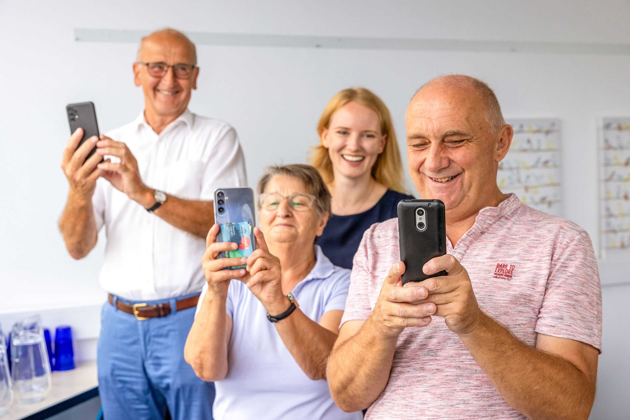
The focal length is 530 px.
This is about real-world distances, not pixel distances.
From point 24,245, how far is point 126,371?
3.30 feet

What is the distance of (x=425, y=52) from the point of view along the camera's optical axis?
118 inches

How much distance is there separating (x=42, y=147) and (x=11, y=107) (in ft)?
0.74

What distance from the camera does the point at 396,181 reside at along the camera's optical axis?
7.52 ft

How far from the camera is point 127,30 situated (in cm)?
259

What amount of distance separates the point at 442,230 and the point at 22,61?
2335mm

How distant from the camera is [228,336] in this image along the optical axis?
1.54 metres

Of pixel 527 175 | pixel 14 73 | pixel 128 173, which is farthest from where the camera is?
pixel 527 175

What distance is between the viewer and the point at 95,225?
206cm

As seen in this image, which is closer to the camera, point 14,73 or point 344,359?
point 344,359

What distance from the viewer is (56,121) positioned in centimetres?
256

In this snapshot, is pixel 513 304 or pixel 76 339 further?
pixel 76 339

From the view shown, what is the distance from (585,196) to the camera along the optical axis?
3250mm

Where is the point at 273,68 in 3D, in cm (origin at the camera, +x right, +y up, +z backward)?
(-22, 74, -278)

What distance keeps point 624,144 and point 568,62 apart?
2.06 feet

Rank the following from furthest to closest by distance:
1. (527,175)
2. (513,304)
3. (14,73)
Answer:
(527,175) → (14,73) → (513,304)

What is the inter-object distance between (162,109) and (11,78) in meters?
0.95

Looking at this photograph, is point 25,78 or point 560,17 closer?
point 25,78

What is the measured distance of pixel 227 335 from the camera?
1.54m

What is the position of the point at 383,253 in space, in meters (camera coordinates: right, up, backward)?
(0.17, -0.11, -1.35)

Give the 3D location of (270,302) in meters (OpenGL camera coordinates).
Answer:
(-0.11, -0.24, -1.35)

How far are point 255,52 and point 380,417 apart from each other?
205 cm

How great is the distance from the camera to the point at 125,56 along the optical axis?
2598mm
